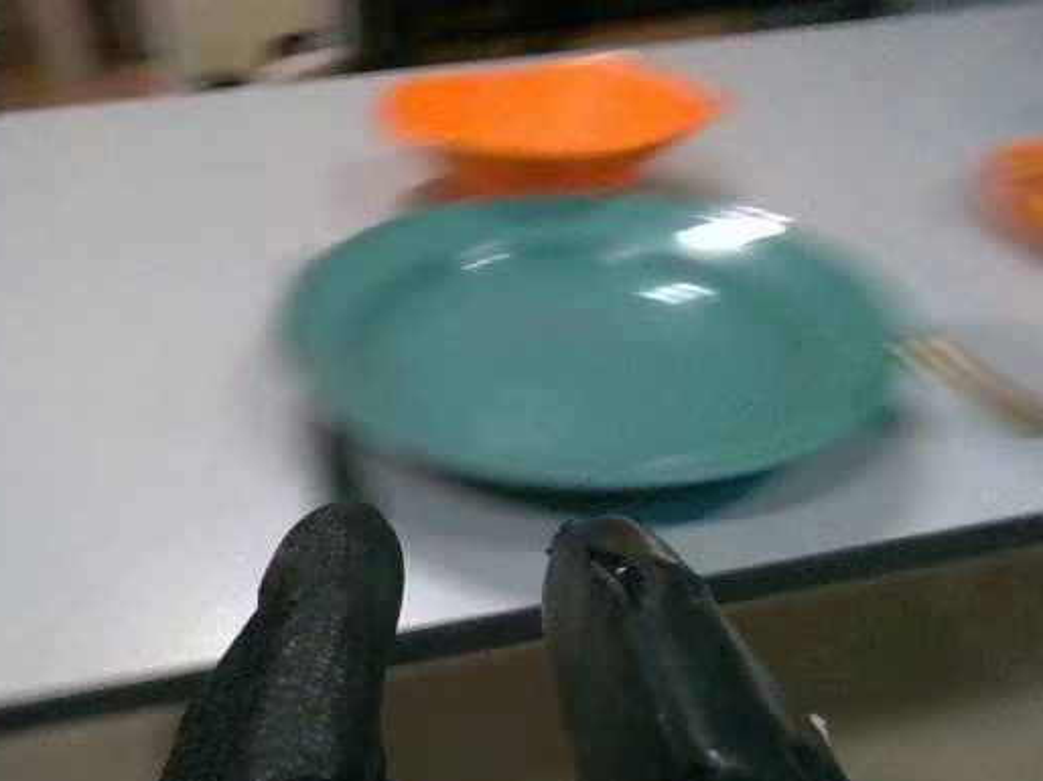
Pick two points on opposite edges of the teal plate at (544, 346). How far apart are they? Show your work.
True span ~ 22.0 cm
Edge pixels: (285, 356), (898, 334)
Span in pixels = sqrt((898 - 285)**2 + (356 - 334)**2) = 613 px
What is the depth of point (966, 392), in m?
0.31
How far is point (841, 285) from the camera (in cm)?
32.6
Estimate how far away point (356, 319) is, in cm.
33.9
